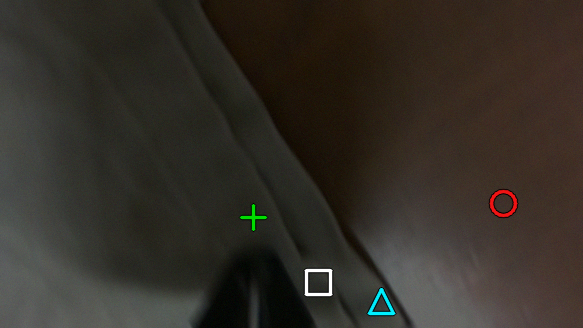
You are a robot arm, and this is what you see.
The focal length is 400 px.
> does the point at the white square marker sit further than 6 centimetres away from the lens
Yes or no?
Yes.
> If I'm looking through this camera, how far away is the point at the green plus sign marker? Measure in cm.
9.4 centimetres.
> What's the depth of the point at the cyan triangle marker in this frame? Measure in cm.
10.1 centimetres.
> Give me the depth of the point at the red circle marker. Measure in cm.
9.5 centimetres.
